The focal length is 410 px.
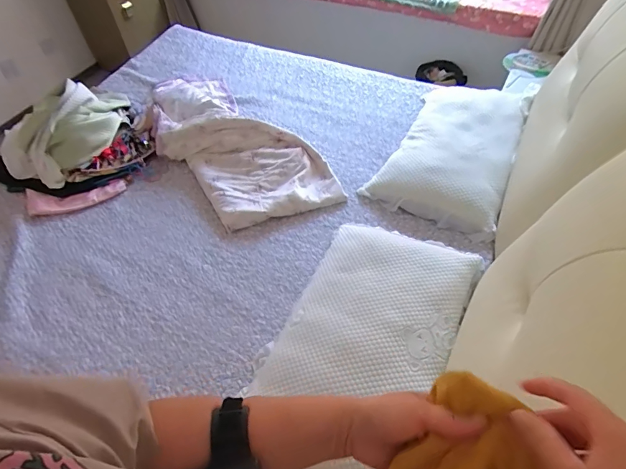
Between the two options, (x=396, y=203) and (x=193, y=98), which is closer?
(x=396, y=203)

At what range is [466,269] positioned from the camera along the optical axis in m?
1.12

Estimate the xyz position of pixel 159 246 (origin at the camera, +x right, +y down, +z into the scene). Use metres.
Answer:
(-0.512, 0.039, 1.329)

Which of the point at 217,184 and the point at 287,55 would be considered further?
the point at 287,55

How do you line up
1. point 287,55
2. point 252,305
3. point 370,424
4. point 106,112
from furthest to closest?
point 287,55
point 106,112
point 252,305
point 370,424

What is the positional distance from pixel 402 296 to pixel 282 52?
56.36 inches

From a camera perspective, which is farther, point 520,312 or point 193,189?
point 193,189

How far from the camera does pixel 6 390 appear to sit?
10.75 inches

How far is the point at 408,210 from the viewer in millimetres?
1336

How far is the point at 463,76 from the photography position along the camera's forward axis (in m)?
2.22

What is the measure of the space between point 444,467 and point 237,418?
196 mm

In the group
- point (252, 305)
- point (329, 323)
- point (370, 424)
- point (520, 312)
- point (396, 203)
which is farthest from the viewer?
point (396, 203)

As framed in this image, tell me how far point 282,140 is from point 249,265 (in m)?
0.49

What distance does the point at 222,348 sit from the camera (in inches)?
42.37

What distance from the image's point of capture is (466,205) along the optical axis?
50.05 inches

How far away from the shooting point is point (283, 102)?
174.6 cm

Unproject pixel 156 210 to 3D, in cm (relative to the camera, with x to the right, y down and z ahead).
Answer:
(-55.4, -8.5, 142.0)

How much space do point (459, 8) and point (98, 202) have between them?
1.88 metres

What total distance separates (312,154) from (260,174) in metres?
0.20

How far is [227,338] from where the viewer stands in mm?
1118

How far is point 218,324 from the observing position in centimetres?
116.3

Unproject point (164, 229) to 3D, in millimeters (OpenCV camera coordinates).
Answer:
(-507, -16, 1362)

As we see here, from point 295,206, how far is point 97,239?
2.201ft
